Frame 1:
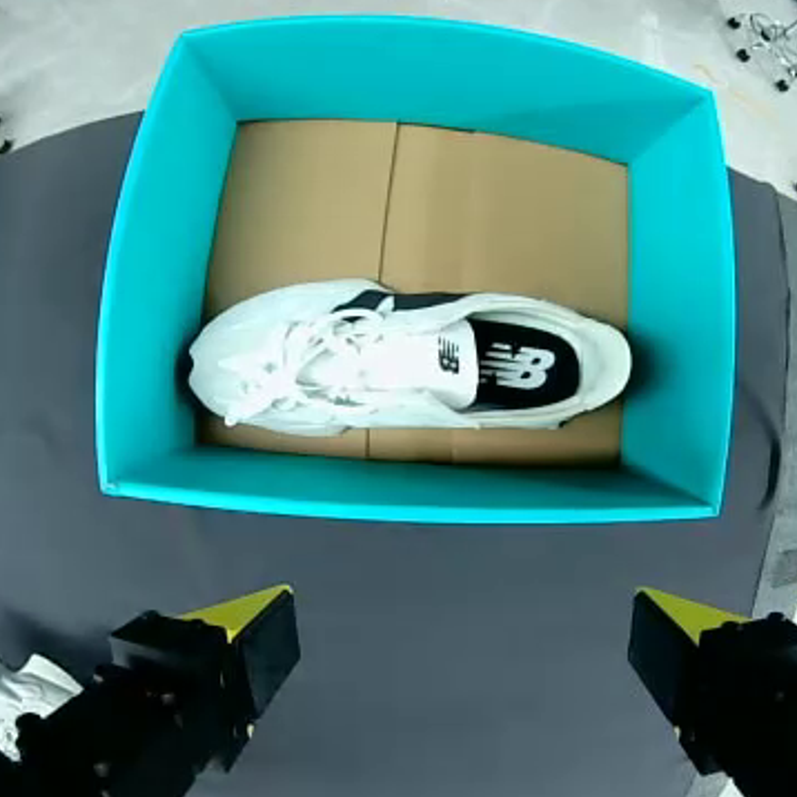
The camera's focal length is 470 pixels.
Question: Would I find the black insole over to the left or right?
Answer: right

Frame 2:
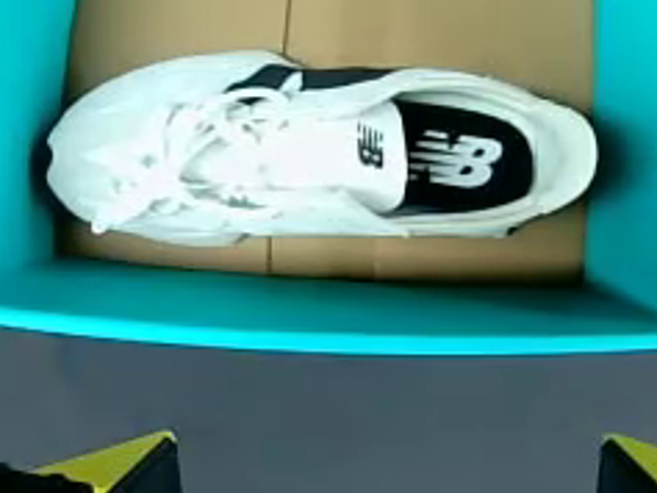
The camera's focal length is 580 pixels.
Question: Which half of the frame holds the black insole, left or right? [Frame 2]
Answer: right

